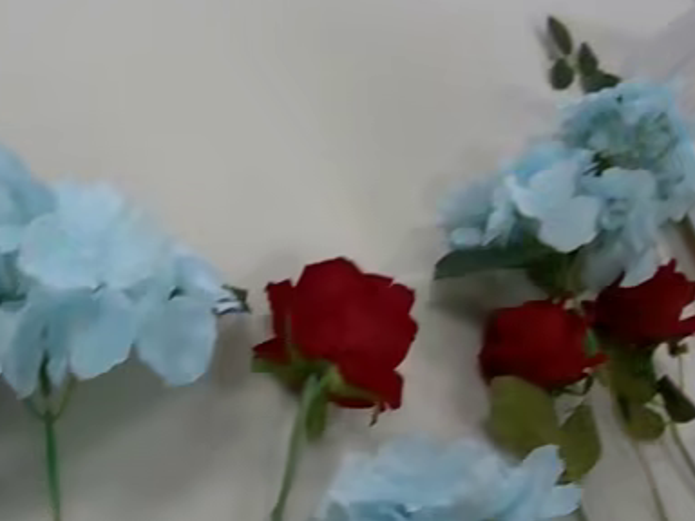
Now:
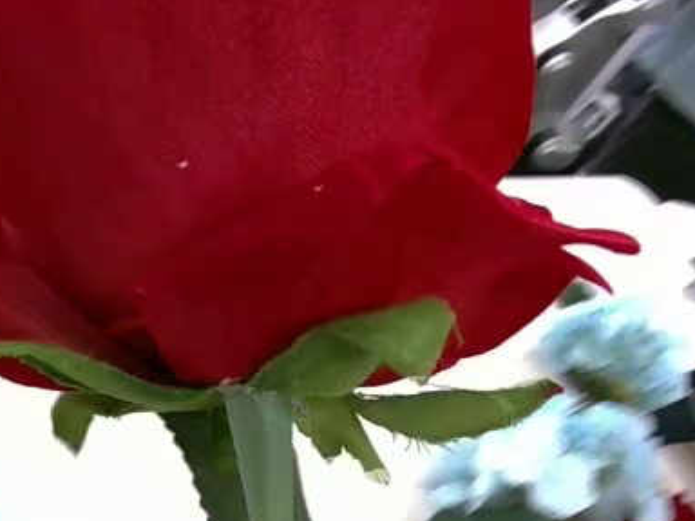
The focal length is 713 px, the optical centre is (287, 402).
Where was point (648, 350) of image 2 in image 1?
[664, 141]
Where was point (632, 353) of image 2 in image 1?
[649, 143]
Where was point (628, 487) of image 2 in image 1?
[627, 238]
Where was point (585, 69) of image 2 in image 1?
out of view
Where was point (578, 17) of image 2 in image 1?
out of view
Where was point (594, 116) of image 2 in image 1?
out of view
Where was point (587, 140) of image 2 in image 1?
out of view
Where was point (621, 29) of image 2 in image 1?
out of view
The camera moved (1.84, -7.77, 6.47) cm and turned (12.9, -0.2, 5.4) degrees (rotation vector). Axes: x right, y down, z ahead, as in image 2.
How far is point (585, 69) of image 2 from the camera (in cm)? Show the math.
Match in image 1: out of view, so can't triangulate
Depth ≈ 202.5 cm
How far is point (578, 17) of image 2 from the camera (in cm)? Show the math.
Match in image 1: out of view, so can't triangulate
Depth ≈ 193.2 cm
